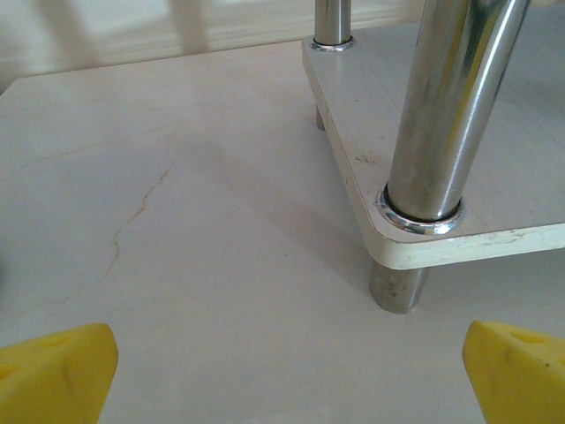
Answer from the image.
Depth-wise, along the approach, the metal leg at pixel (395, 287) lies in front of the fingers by 0.06 m.
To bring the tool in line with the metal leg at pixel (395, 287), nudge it right.
